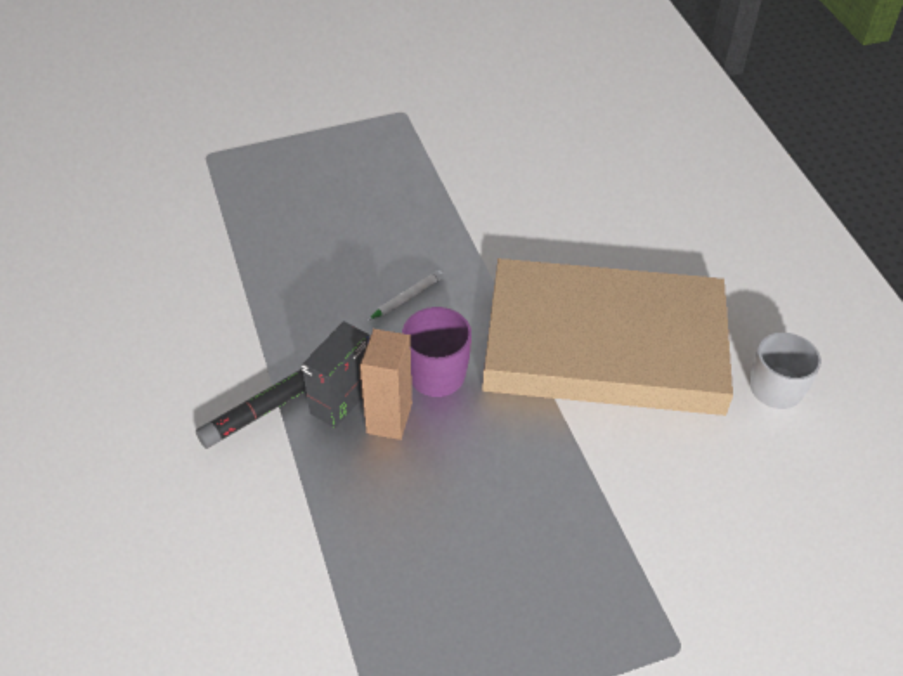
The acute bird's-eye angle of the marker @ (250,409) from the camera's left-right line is 38°.
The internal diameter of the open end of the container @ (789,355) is 0.045 metres.
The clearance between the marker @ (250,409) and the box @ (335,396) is 0.008 metres.
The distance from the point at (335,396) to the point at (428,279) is 0.174 metres.
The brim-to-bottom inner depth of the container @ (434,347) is 0.050 metres.
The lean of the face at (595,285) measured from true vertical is 90°.
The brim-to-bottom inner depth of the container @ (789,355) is 0.040 metres.
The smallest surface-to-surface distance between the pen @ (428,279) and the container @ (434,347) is 0.054 metres.
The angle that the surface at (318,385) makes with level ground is 90°.
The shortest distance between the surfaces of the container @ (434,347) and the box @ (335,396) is 0.026 metres.
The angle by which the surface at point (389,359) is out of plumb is 89°.
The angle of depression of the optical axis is 50°.
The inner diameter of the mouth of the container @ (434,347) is 0.052 metres.
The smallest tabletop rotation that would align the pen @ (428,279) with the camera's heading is 48°.
